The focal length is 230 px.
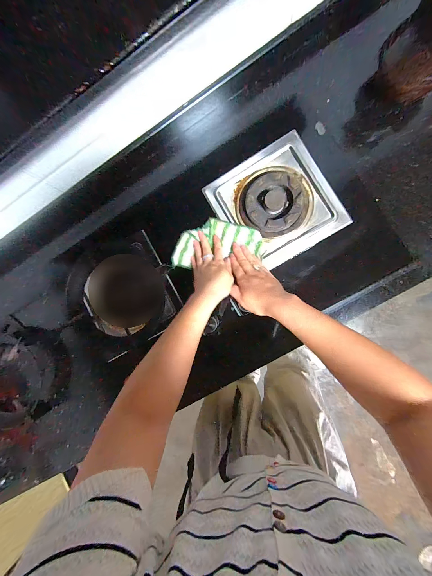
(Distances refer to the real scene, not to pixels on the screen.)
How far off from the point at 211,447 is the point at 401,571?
0.430m

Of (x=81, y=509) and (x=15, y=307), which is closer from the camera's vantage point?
(x=81, y=509)

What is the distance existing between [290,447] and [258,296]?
13.42 inches

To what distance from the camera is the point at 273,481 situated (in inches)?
11.99

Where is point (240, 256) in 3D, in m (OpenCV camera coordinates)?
(0.050, -0.065, 0.479)

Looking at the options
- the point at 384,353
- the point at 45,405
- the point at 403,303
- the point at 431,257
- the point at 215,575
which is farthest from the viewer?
the point at 403,303

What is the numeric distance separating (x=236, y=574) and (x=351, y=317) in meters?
0.440

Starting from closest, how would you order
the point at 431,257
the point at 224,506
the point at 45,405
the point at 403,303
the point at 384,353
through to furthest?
the point at 224,506, the point at 384,353, the point at 431,257, the point at 45,405, the point at 403,303

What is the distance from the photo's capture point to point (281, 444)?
487 mm

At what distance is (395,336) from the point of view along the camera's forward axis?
117.0cm

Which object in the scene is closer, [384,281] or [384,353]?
[384,353]

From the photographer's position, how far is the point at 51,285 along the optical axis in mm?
628

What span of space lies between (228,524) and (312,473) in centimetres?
14.8

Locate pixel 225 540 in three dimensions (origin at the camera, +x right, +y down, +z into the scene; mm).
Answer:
(9, 228, 206)

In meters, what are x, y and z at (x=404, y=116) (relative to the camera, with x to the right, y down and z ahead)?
(0.373, -0.340, 0.454)

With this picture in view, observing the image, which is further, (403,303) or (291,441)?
(403,303)

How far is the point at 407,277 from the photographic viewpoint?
47.5 cm

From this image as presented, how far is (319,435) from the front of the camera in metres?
0.527

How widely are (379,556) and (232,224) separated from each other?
480 millimetres

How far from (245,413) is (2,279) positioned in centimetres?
73.2

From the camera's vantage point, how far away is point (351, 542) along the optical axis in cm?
20.1

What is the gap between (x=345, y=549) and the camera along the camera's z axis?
0.197 metres

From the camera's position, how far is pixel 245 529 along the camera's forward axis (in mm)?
219
